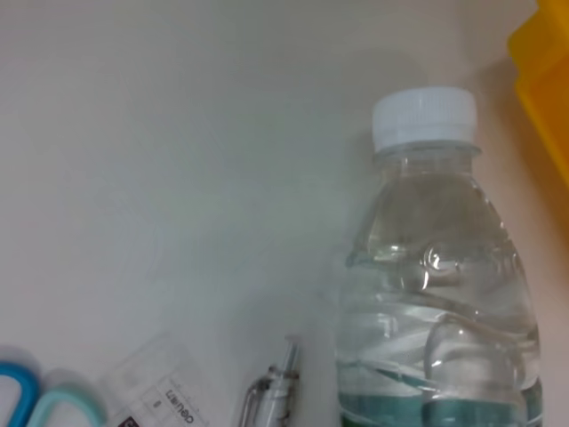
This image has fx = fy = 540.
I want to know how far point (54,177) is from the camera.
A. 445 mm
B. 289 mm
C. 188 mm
C.
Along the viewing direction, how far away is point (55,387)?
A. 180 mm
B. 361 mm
A.
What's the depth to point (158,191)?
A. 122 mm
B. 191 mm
B.
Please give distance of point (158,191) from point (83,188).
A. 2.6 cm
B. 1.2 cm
A.
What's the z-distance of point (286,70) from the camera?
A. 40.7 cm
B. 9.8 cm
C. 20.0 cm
C.
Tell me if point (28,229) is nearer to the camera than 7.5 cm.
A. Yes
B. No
B.
